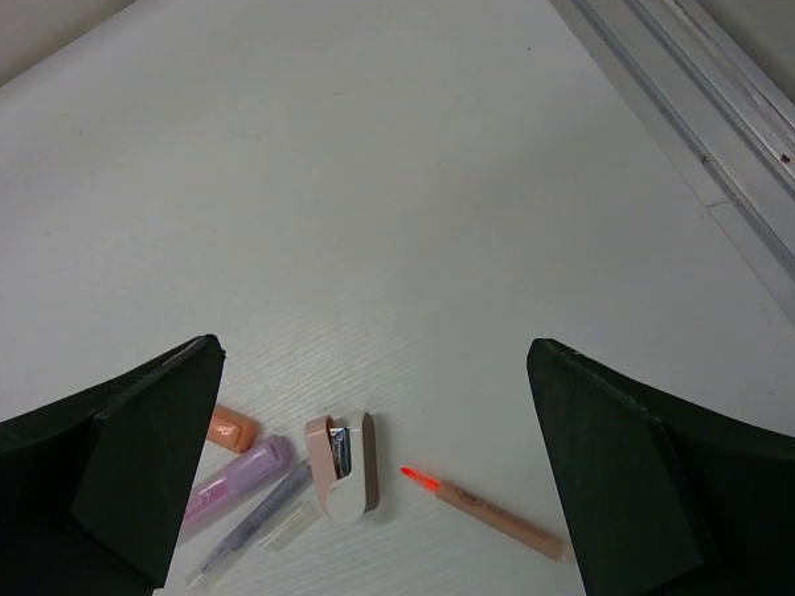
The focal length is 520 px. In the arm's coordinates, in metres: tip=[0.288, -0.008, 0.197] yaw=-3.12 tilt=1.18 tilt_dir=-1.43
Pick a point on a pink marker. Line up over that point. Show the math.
Pink marker: at (224, 490)
Going straight down, the gripper lands at: (465, 399)
Error right in the image ~ -0.161 m
Error up in the image ~ -0.057 m
Image right, in the arm's axes = (cos(yaw), sin(yaw)) = (cos(-3.12), sin(-3.12)) = (-1.000, -0.022)
Image up, in the arm's axes = (-sin(yaw), cos(yaw)) = (0.022, -1.000)
Move = error right * image right + error up * image up = -0.161 * (-1.000, -0.022) + (-0.057) * (0.022, -1.000) = (0.160, 0.061) m
New position = tip + move = (0.288, -0.008) + (0.160, 0.061) = (0.448, 0.053) m
Distance to move = sqrt(0.160**2 + 0.061**2) = 0.171 m
Lined up already (within 0.02 m)? 0.171 >= 0.02, so no
